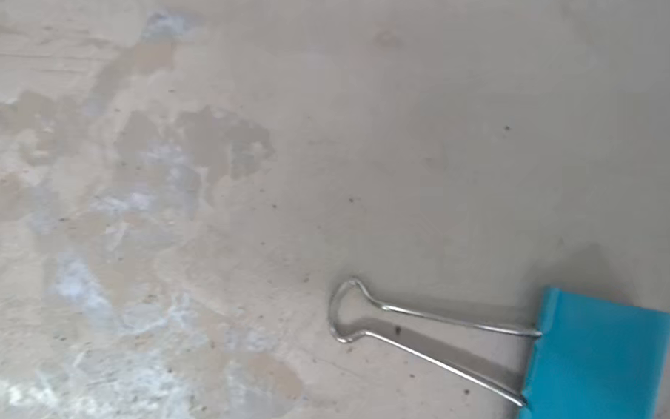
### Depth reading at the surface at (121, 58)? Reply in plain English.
Looks like 18.8 centimeters.

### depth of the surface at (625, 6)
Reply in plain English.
Around 20.9 centimeters.

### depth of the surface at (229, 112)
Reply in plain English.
About 18.9 centimeters from the camera.

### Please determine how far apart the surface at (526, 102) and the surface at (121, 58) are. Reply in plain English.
Looks like 15.3 centimeters.

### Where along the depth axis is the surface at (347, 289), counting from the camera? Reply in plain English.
I'd estimate 18.4 centimeters.

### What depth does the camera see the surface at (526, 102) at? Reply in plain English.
20.0 centimeters from the camera.

